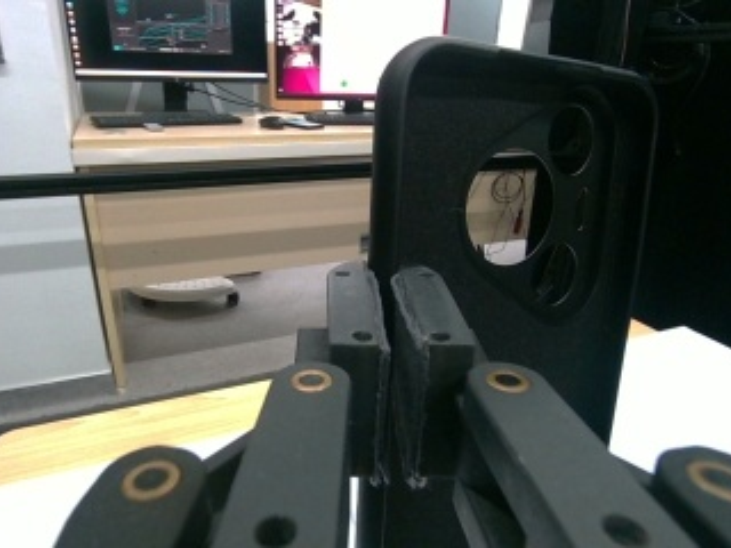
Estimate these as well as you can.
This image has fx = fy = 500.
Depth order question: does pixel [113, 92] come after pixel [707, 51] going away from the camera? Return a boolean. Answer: true
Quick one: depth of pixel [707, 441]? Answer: roughly 1.5 feet
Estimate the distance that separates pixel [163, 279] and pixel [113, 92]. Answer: roughly 2.9 feet
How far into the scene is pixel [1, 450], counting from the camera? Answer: roughly 1.4 feet
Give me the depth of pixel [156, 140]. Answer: roughly 4.1 feet
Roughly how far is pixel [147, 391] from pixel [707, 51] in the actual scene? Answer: roughly 6.0 feet
